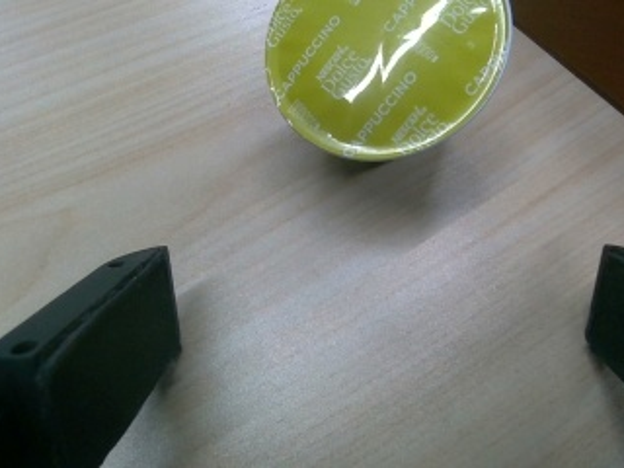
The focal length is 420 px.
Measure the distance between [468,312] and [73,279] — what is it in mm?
99

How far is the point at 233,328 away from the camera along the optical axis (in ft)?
0.336

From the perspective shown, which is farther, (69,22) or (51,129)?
(69,22)

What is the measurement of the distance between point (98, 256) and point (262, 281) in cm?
4.3

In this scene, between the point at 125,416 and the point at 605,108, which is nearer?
the point at 125,416

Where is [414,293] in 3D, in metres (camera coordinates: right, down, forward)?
(0.026, 0.015, 0.104)

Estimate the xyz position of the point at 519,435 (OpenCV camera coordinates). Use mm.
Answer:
(45, 44, 89)

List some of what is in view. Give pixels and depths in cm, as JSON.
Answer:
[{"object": "green coffee capsule", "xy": [387, 75], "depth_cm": 9.1}, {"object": "worktop", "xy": [73, 117], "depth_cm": 13.4}]

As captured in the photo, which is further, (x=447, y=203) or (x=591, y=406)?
(x=447, y=203)

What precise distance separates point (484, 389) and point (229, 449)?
58mm

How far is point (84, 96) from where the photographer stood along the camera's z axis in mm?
137

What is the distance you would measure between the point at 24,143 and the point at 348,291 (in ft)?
0.346

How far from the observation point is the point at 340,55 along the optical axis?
95mm

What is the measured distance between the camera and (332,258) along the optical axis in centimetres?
10.9

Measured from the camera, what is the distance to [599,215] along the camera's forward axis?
0.363 feet

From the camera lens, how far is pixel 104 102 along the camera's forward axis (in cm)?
13.6

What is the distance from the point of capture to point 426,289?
4.10 inches

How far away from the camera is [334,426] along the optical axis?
92 millimetres
